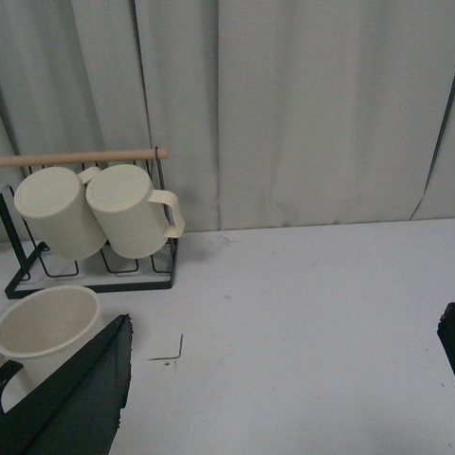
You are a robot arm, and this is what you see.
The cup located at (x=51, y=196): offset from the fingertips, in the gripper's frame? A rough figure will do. 22 cm left, 10 cm down and 30 cm forward
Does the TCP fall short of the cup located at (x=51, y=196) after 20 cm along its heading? Yes
